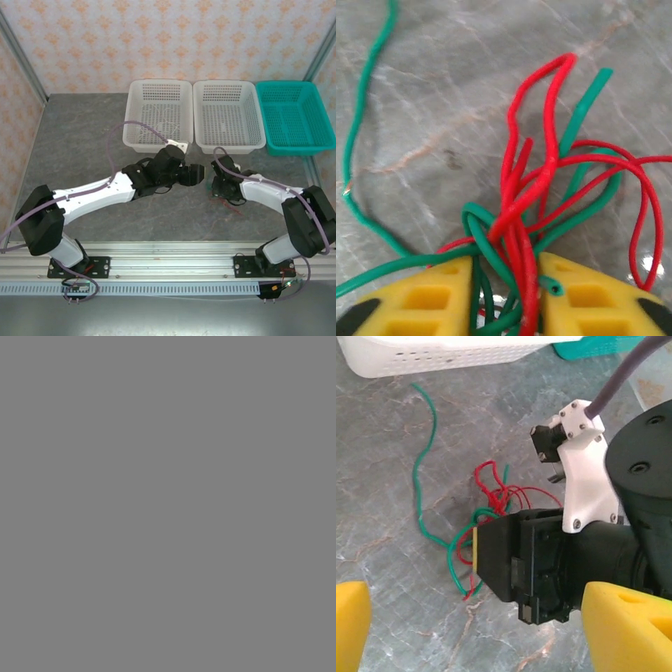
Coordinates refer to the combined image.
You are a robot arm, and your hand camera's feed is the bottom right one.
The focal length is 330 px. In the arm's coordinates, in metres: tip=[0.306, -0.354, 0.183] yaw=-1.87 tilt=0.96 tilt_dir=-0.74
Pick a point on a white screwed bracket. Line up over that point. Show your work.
White screwed bracket: at (585, 471)
Going straight down, the gripper lands at: (357, 604)
Error right in the picture ≈ 0.099 m
Error up in the picture ≈ 0.072 m
Picture right, in the arm's axes = (cos(yaw), sin(yaw)) = (cos(-1.87), sin(-1.87)) = (-0.295, -0.956)
Picture up, in the arm's axes = (-sin(yaw), cos(yaw)) = (0.956, -0.295)
Move = error right × picture right + error up × picture up = 0.099 × (-0.295, -0.956) + 0.072 × (0.956, -0.295) = (0.040, -0.116) m
New position = tip + move = (0.306, -0.354) + (0.040, -0.116) = (0.346, -0.470) m
Distance to move = √(0.040² + (-0.116)²) = 0.123 m
Lined up already (within 0.02 m)? 0.123 ≥ 0.02, so no
